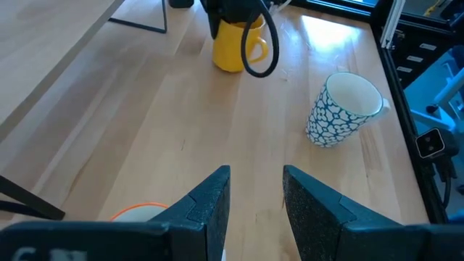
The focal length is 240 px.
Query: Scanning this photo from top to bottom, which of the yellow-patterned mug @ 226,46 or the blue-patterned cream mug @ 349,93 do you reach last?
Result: The blue-patterned cream mug.
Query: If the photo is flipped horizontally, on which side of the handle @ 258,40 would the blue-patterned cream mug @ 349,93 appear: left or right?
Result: Left.
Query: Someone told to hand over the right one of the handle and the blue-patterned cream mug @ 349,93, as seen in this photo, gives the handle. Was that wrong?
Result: Yes.
